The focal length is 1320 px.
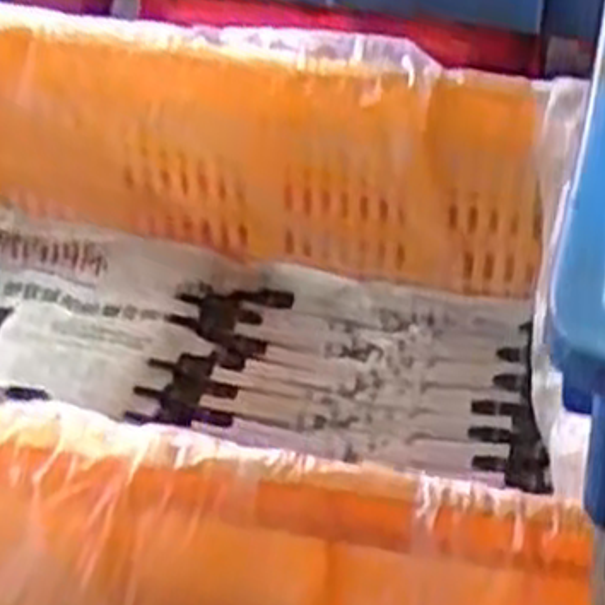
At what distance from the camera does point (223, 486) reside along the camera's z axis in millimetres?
537

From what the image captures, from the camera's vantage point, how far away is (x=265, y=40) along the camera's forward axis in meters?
0.795

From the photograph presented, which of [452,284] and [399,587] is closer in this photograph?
[399,587]

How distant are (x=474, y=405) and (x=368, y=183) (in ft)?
0.491

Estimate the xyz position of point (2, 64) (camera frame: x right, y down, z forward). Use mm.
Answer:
(-180, -144, 822)

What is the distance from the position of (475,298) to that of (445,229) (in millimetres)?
48

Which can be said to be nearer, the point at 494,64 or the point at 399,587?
the point at 399,587

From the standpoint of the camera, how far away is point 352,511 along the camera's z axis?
1.723 ft

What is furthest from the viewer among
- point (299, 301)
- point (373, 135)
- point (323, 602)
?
point (299, 301)

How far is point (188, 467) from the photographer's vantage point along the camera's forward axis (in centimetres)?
52.6

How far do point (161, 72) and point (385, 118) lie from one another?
0.137 metres

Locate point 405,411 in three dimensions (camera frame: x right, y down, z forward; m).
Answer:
(0.063, 0.066, 0.798)

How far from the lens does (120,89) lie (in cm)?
81.8

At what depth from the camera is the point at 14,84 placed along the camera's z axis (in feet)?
2.718

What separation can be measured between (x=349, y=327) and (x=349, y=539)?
32.8cm

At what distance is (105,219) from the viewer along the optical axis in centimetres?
87.0

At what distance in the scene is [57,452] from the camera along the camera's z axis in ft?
1.754

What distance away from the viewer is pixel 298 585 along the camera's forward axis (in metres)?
0.568

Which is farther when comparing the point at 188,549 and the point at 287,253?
the point at 287,253

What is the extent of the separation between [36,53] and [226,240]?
0.162 meters

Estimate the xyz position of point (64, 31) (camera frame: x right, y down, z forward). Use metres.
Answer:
(-0.141, -0.160, 0.805)

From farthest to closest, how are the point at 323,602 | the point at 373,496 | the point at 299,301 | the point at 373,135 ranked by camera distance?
the point at 299,301
the point at 373,135
the point at 323,602
the point at 373,496

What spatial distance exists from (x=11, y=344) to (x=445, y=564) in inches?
15.40
